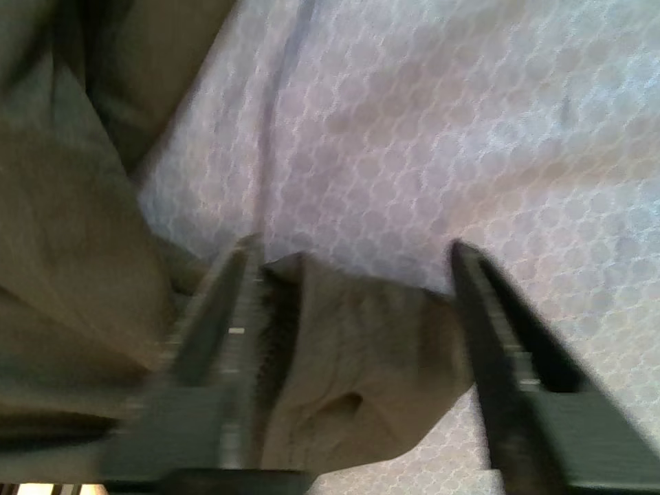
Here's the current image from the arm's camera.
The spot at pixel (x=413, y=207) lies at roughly 13 centimetres from the camera.
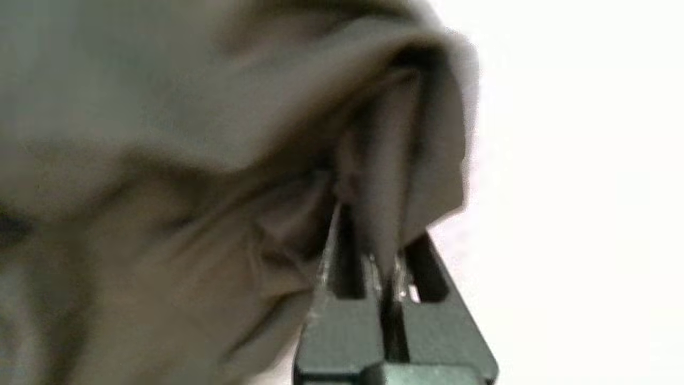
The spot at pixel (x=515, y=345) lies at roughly 21 centimetres from the camera.
